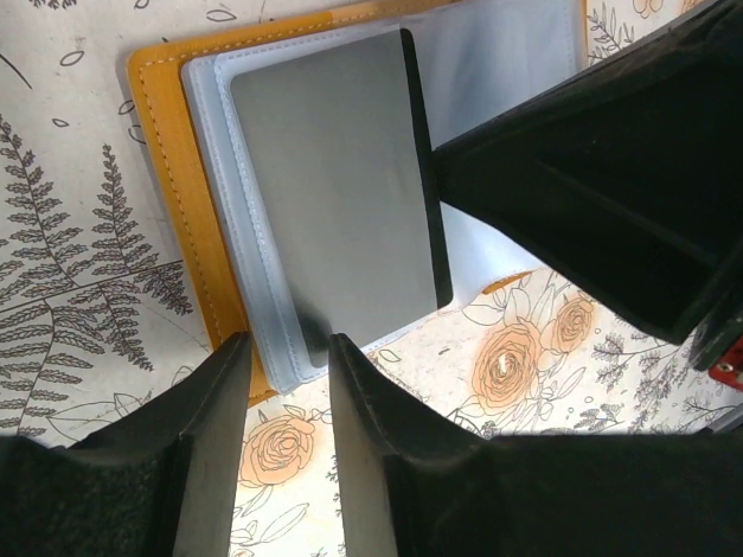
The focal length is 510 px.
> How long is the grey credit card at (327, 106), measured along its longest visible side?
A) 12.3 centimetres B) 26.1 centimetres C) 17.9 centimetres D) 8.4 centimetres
D) 8.4 centimetres
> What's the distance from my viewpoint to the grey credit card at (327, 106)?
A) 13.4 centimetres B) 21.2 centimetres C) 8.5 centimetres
A) 13.4 centimetres
